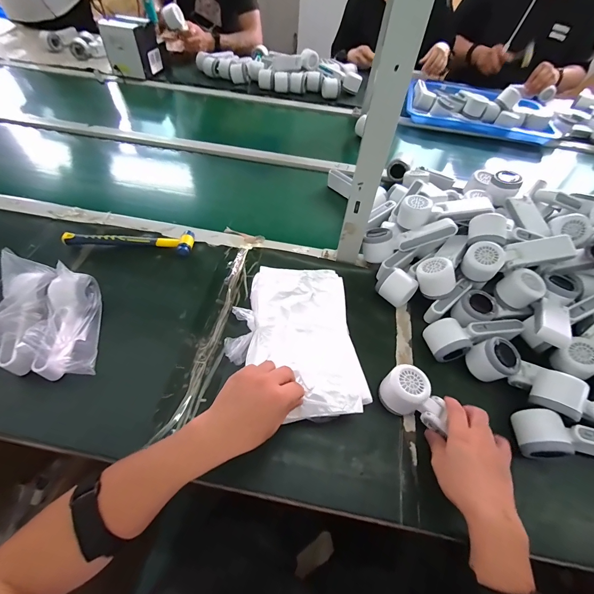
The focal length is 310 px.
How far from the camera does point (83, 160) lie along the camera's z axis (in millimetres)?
1647

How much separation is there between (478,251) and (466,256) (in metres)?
0.019

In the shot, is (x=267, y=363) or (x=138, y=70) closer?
(x=267, y=363)

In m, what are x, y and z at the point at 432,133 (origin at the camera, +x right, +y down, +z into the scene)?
(0.450, -0.544, 1.032)

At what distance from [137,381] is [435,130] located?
3.703ft

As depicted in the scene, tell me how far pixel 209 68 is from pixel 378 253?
3.349 ft

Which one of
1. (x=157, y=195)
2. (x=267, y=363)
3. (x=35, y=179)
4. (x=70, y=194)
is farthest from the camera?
(x=157, y=195)

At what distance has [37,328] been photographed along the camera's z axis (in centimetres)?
44.3

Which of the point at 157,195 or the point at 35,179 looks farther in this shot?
the point at 157,195

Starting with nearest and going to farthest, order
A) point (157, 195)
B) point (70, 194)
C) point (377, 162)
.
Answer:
point (377, 162)
point (70, 194)
point (157, 195)

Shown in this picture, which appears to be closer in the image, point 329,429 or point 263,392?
point 263,392

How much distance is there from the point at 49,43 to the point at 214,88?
0.677 metres

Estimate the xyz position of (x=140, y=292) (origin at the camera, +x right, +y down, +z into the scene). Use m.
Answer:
(-0.303, -0.009, 0.601)

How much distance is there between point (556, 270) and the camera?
0.550m

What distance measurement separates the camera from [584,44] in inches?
49.95

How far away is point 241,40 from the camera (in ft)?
4.250

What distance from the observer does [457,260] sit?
1.789 ft

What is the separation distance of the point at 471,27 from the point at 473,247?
141.8cm

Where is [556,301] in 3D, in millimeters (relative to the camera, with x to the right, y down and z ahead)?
(429, 7, 513)

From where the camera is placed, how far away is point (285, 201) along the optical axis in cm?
100.8

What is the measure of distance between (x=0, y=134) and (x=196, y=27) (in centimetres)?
92.1

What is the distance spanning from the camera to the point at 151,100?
1.143m

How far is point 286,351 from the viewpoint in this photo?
1.439 feet
